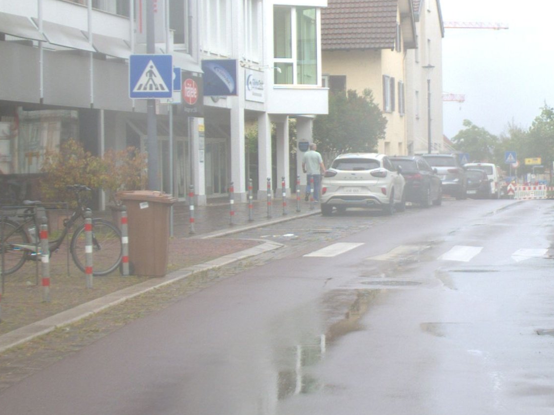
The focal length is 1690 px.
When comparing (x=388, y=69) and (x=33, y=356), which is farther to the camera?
(x=388, y=69)

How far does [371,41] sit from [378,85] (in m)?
1.98

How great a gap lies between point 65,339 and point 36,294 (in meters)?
3.88

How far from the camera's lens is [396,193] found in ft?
135

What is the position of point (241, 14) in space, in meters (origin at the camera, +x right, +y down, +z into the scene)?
(-1.06, -5.78, 50.85)

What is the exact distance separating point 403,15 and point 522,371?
61387 millimetres

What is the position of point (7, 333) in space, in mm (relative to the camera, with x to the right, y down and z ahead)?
(-2355, 1094, 14792)

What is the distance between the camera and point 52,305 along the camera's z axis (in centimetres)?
1727

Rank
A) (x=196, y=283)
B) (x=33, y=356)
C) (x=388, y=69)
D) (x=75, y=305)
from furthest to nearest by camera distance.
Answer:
(x=388, y=69) → (x=196, y=283) → (x=75, y=305) → (x=33, y=356)

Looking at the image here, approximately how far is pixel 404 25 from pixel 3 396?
62.4m

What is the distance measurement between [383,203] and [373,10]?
32827mm

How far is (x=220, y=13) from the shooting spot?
158 ft

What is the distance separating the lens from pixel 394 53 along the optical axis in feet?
238

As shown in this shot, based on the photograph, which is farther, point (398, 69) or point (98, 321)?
point (398, 69)

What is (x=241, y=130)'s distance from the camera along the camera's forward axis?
61.4 meters

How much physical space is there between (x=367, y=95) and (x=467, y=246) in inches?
1430

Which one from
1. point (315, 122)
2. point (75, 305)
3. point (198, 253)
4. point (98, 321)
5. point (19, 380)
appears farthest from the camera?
point (315, 122)

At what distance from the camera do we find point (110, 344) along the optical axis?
1425cm

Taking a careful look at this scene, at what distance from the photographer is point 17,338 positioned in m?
14.2

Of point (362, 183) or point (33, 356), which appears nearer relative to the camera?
point (33, 356)

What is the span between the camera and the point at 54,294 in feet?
56.3

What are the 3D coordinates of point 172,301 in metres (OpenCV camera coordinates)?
(-1.15, 1.02, 18.56)

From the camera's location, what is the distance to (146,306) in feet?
59.0
